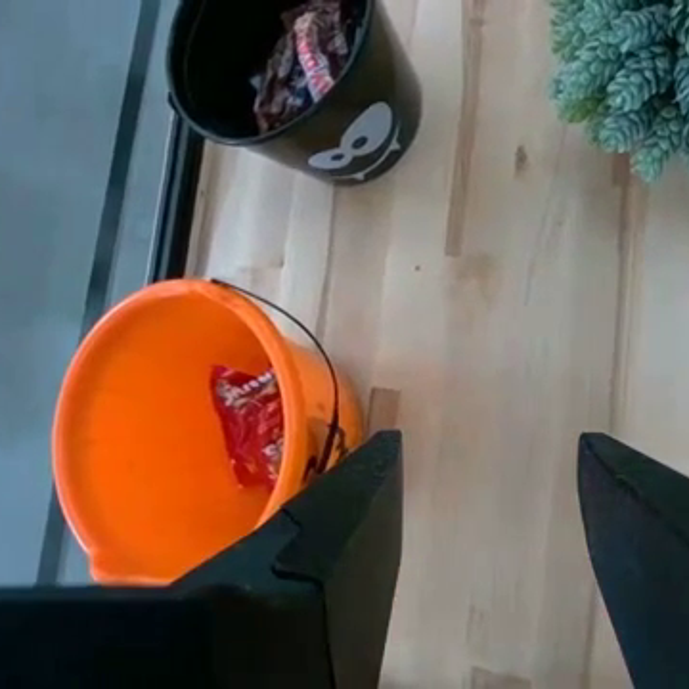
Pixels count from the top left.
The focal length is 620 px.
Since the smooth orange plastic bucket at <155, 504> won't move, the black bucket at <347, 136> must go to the left in the image to meet it.
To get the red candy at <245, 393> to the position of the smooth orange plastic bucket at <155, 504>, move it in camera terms 46 millimetres to the left, 66 millimetres down and 33 millimetres back.
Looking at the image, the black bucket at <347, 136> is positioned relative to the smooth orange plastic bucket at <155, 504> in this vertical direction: up.
